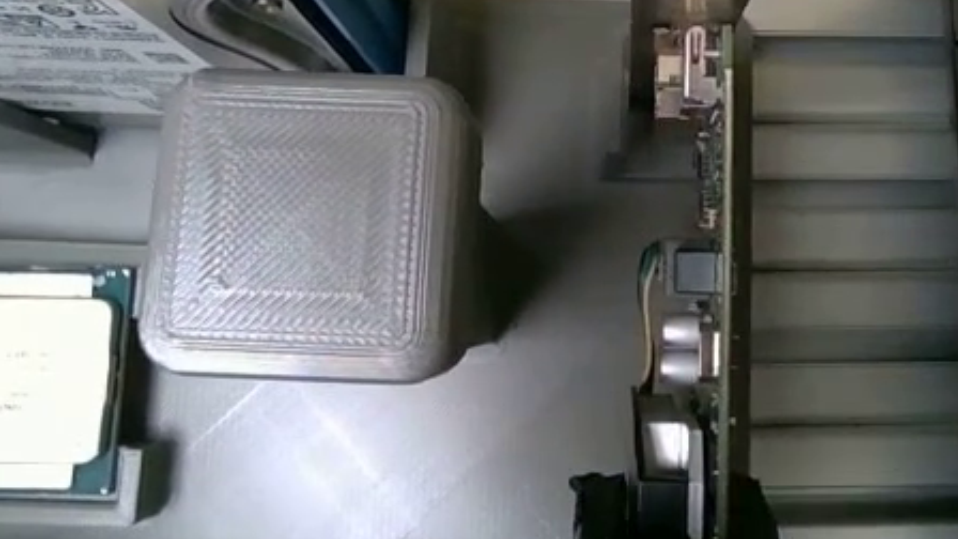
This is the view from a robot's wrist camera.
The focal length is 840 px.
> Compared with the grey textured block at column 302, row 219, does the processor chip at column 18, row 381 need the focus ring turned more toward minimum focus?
no
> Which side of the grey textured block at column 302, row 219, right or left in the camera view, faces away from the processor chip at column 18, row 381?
right
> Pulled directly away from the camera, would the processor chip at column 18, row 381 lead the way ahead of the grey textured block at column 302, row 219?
yes
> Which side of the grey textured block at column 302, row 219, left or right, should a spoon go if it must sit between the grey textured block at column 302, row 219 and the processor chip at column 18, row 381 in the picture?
left
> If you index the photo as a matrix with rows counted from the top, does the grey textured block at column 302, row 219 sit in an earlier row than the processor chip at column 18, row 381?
yes
